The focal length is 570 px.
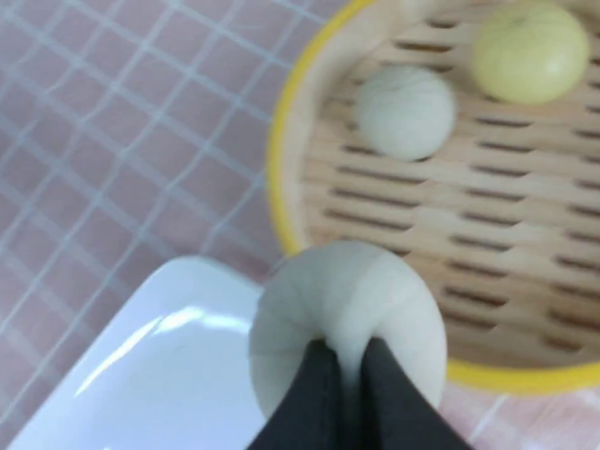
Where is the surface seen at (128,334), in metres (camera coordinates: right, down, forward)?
(-0.105, 0.067, 0.352)

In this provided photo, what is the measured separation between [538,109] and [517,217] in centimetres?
5.8

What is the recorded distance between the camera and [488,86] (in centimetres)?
29.0

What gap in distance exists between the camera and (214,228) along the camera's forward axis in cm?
37.0

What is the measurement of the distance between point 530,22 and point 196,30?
0.243 meters

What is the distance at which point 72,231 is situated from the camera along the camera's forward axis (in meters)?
0.411

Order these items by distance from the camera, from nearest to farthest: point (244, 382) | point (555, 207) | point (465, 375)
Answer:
1. point (465, 375)
2. point (555, 207)
3. point (244, 382)

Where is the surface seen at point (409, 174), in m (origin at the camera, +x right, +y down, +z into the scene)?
(0.060, -0.028, 0.306)

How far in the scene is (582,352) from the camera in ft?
0.812

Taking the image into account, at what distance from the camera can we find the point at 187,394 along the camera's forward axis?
339 millimetres

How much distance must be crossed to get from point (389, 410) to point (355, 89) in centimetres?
26.5

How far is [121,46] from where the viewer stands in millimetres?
443

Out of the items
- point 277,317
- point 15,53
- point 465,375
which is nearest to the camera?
point 277,317

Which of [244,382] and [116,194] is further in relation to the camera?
[116,194]

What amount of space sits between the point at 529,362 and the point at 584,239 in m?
0.064

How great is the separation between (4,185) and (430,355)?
0.417 meters

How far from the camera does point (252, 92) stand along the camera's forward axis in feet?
1.274

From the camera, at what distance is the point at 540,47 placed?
0.870ft

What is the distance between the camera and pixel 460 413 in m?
0.288

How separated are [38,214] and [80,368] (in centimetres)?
13.3

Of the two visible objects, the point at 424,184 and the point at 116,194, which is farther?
the point at 116,194

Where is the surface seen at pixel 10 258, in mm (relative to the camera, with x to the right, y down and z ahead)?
(-211, 25, 425)

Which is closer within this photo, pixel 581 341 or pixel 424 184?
pixel 581 341
